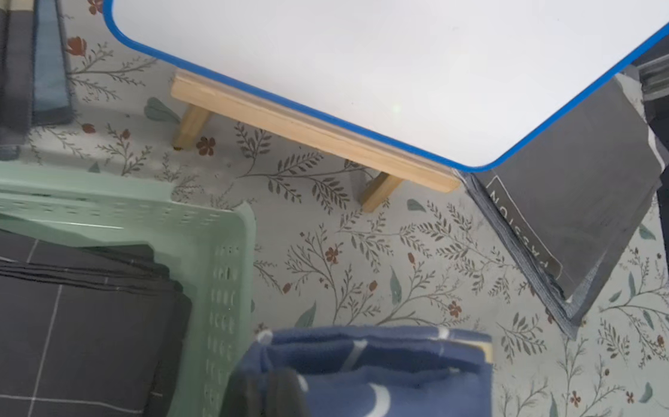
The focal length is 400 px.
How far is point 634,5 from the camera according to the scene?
0.785 ft

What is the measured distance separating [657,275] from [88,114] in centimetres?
67.9

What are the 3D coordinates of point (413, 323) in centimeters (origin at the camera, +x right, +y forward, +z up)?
(6.7, 40.3, -9.7)

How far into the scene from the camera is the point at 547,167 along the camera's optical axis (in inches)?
19.89

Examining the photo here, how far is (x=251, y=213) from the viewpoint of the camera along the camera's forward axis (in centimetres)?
25.2

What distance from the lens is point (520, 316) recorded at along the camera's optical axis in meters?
0.472

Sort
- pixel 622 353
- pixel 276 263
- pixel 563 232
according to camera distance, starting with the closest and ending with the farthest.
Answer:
pixel 276 263 < pixel 563 232 < pixel 622 353

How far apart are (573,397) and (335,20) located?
44.8 centimetres

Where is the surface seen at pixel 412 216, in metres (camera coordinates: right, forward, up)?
(0.072, 0.422, -0.005)

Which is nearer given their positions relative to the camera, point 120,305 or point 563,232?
point 120,305

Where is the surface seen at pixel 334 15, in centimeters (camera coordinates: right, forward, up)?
(-0.1, 22.5, 10.4)

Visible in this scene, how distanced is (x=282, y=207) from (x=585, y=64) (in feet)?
0.747

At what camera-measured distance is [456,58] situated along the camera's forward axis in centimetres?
25.7

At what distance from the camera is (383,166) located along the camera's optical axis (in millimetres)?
305

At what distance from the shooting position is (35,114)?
0.845 ft

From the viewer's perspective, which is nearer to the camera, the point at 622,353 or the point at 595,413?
the point at 595,413

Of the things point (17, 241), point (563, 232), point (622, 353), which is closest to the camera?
point (17, 241)

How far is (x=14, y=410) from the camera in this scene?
226 millimetres

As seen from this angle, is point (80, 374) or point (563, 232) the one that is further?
point (563, 232)

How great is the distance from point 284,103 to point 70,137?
16.8 centimetres

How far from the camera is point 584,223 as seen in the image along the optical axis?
20.15 inches

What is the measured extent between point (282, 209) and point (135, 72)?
0.167 meters

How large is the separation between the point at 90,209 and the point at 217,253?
0.096 m
